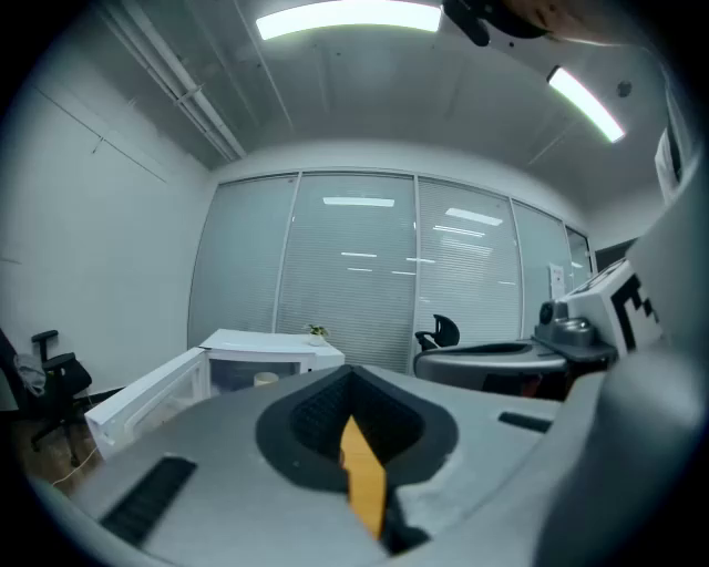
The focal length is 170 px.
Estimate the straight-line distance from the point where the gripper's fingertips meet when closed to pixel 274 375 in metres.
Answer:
0.562

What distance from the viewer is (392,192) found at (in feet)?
4.540

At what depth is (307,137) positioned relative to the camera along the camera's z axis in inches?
60.76

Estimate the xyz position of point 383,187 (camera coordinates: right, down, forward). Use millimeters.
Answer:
(280, -874, 1396)

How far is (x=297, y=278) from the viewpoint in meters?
1.305

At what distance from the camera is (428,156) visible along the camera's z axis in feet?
4.777

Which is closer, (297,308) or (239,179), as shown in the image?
(297,308)

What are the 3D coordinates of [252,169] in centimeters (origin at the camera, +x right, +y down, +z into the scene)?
(-114.6, -128.2, 150.6)

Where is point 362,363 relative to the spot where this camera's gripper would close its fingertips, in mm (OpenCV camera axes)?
(64, 556, 1067)

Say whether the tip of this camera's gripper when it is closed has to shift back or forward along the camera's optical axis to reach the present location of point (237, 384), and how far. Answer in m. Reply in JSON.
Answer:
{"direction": "forward", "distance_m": 0.416}

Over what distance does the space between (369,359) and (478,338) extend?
2.996 ft

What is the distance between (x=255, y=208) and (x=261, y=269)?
0.657 meters

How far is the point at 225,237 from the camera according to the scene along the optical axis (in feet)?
4.635

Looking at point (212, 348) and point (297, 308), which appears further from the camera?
point (297, 308)

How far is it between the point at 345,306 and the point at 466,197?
157.5cm

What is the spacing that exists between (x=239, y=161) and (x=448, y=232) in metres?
2.471

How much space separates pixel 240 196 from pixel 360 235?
1.384m

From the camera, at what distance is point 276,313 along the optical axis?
1258mm

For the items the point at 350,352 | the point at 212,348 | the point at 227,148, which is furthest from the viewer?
the point at 227,148

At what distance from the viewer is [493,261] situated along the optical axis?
1248mm

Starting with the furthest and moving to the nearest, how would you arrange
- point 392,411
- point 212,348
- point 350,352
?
point 350,352 → point 212,348 → point 392,411

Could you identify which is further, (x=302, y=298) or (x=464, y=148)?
(x=464, y=148)

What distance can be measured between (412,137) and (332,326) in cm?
219.1

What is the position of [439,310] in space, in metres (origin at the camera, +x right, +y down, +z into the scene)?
(0.666, 0.216, 1.201)

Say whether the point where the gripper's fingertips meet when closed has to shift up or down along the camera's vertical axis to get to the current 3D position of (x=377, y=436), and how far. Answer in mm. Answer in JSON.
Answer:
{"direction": "down", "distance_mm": 31}

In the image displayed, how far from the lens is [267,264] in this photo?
4.387 feet

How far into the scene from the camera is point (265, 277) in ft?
4.331
